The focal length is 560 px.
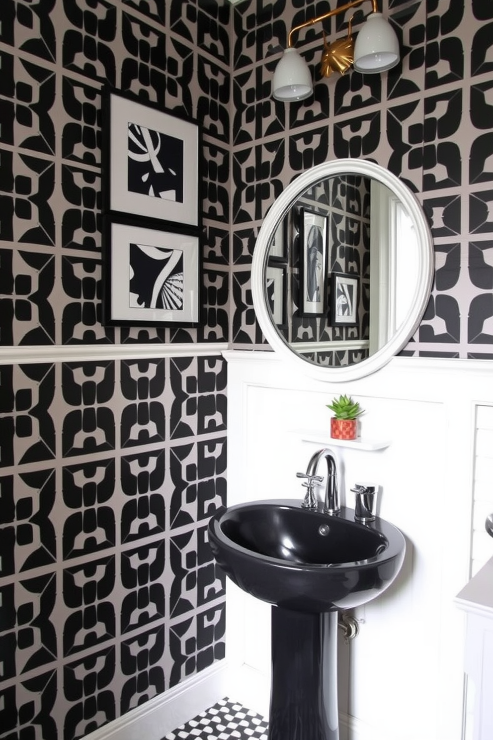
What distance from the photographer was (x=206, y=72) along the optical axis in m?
2.00

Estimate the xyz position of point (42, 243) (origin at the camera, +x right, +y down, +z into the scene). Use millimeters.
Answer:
(-557, -345, 1535)

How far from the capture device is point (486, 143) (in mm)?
1480

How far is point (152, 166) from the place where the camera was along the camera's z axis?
181 cm

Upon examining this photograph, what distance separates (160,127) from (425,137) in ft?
2.72

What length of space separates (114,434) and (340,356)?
0.75 metres

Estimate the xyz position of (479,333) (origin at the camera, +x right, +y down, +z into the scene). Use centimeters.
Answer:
(63, -10, 151)

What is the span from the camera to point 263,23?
200cm

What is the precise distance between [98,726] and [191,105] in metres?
2.04

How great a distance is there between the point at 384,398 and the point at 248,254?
74 cm

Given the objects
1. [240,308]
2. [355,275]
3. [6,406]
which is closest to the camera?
[6,406]

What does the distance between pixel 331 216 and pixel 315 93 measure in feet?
1.36

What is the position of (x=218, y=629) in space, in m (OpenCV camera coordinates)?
(-0.11, 0.98, 2.13)

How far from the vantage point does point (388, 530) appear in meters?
1.60

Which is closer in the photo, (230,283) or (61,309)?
(61,309)

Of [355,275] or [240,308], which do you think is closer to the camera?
[355,275]

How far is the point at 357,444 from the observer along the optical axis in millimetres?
1672

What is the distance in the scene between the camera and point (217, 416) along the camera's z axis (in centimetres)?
211

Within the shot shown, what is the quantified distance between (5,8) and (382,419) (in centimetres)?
151

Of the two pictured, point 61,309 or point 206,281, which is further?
point 206,281

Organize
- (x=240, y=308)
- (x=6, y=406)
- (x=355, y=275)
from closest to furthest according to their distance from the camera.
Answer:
(x=6, y=406), (x=355, y=275), (x=240, y=308)

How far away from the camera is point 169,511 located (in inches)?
76.0

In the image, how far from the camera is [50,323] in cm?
157
